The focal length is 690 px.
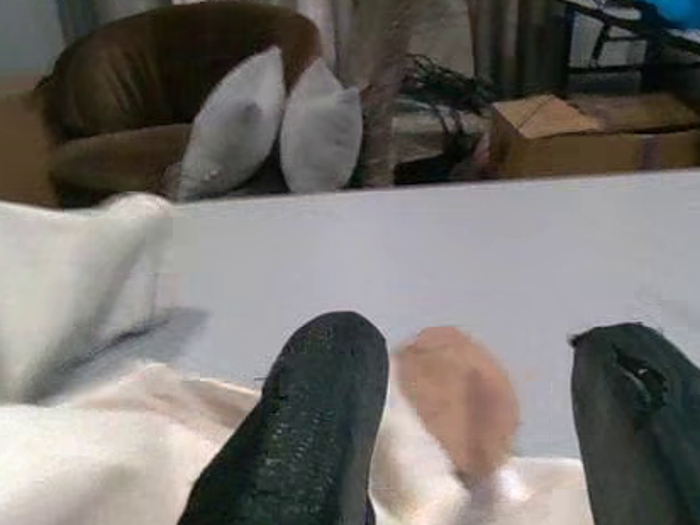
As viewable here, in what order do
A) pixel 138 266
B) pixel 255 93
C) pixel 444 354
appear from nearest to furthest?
pixel 444 354, pixel 138 266, pixel 255 93

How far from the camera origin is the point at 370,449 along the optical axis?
0.082 m

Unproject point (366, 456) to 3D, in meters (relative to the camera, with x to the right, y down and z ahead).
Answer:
(0.002, 0.022, 0.078)

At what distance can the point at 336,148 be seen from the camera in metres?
1.257

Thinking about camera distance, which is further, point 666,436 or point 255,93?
point 255,93

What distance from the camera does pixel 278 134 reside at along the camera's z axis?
133.0 centimetres

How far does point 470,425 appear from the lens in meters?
0.234

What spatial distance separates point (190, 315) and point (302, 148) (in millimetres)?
865

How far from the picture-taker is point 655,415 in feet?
0.225

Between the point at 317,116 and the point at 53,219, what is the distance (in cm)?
92.6

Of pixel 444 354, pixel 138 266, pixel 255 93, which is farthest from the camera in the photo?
pixel 255 93

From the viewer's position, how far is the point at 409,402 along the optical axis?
9.51 inches

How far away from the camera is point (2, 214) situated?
362 millimetres

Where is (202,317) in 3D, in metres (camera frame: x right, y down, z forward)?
(-0.089, 0.034, 0.434)

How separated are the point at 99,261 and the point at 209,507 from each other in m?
0.338

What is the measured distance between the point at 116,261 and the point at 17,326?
7.4cm

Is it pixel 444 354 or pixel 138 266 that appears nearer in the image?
pixel 444 354

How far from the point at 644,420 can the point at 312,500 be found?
0.116 ft

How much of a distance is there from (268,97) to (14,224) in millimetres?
1011

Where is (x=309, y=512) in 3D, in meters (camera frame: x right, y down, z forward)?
(-0.003, 0.022, 0.061)

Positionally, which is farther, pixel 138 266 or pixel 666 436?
pixel 138 266

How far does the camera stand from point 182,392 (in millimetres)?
209

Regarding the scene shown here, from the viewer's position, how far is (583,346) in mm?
92
